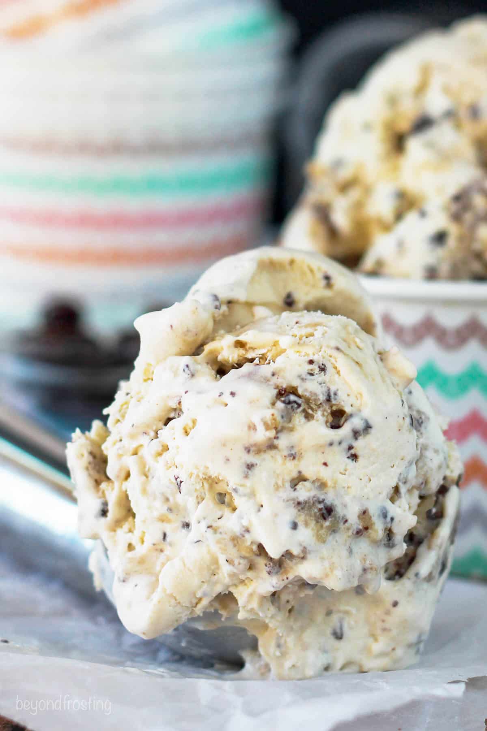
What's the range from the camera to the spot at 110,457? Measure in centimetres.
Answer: Roughly 23.2 centimetres.
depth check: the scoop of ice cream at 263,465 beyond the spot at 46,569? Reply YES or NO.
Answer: NO
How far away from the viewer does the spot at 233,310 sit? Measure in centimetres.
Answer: The spot at 233,310 sits about 23.8 centimetres away.
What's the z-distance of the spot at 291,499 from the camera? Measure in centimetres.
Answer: 21.5 centimetres or so.
